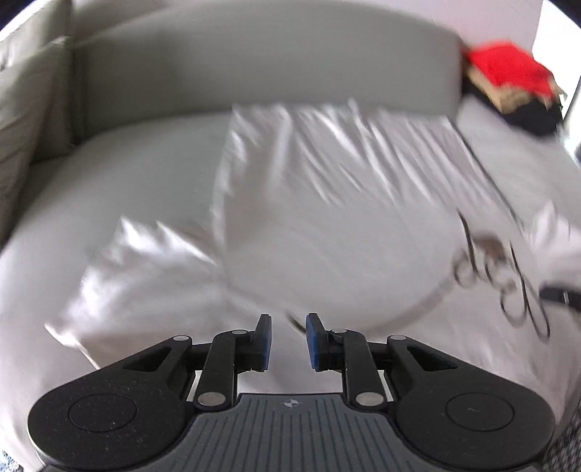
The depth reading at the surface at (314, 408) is 2.2 inches.
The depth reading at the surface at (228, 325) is 6.7 inches.
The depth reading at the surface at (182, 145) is 13.8 inches.
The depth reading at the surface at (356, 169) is 12.5 inches.
